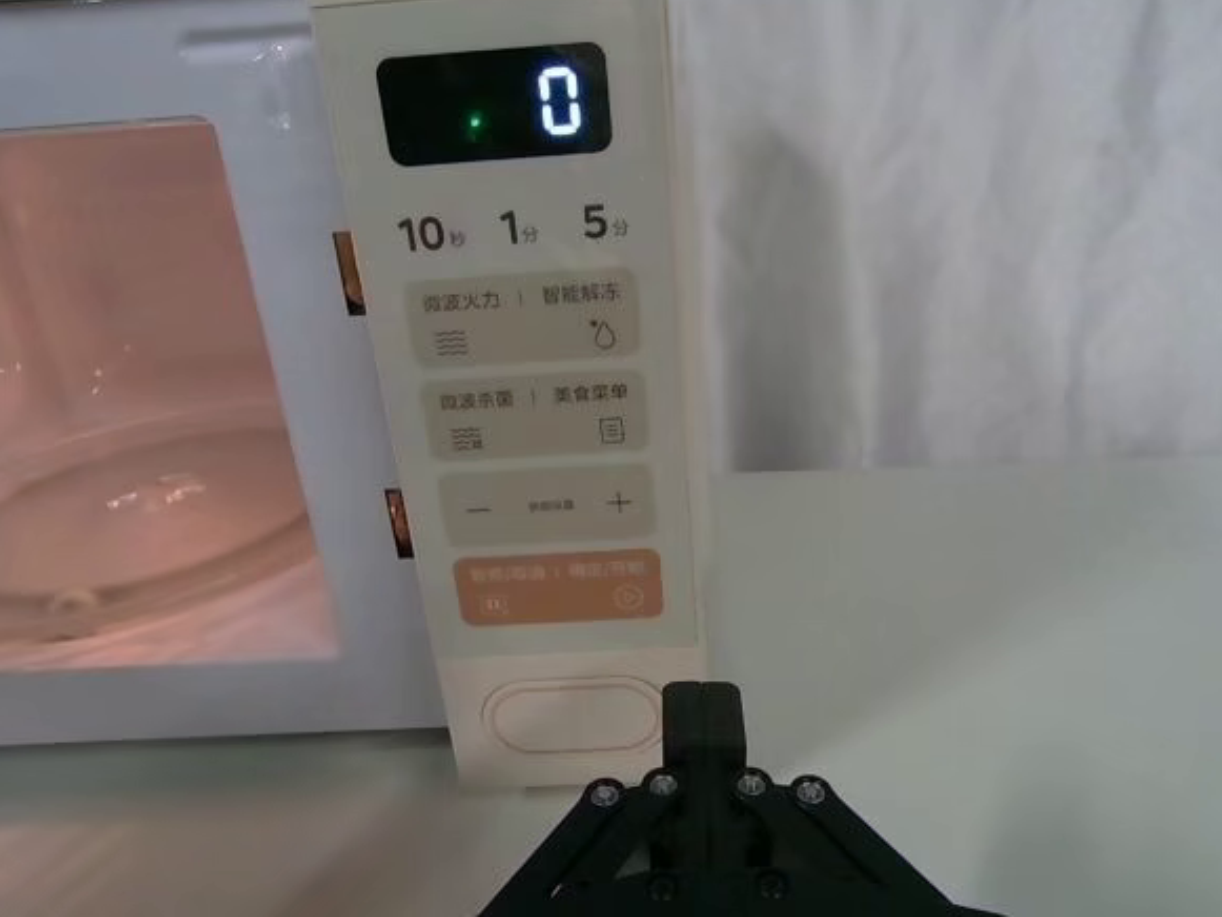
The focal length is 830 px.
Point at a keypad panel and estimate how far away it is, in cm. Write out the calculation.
Pixel: (524, 373)
Endpoints: (372, 337), (689, 311)
Apparent span = √((689 - 372)² + (337 - 311)²) = 318 px
Actual span ≈ 8.0 cm
Depth = focal length × actual span / apparent span = 830 × 8.0 / 318 = 20.9 cm
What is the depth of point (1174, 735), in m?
0.289
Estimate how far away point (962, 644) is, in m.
0.341
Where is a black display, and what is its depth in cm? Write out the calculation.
Pixel: (495, 108)
Endpoints: (381, 114), (608, 95)
Apparent span = √((608 - 381)² + (114 - 95)²) = 228 px
Actual span ≈ 5.3 cm
Depth = focal length × actual span / apparent span = 830 × 5.3 / 228 = 19.3 cm
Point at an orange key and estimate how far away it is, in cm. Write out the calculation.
Pixel: (558, 589)
Endpoints: (458, 593), (661, 582)
Apparent span = √((661 - 458)² + (593 - 582)²) = 203 px
Actual span ≈ 5.8 cm
Depth = focal length × actual span / apparent span = 830 × 5.8 / 203 = 23.7 cm
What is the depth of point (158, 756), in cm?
30.3
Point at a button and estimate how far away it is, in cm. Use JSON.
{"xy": [571, 716], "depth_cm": 25.3}
